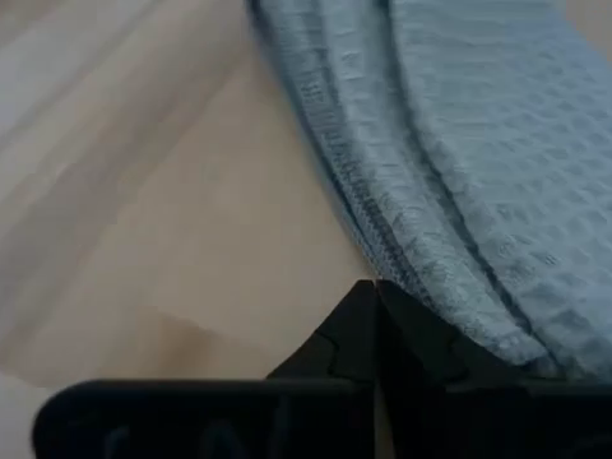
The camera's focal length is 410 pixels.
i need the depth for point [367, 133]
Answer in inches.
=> The camera is 5.0 in from point [367, 133].
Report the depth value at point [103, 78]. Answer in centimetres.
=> I'd say 15.4 cm.
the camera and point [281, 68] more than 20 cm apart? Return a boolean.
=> false
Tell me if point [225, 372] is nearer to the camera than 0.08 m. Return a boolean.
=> false
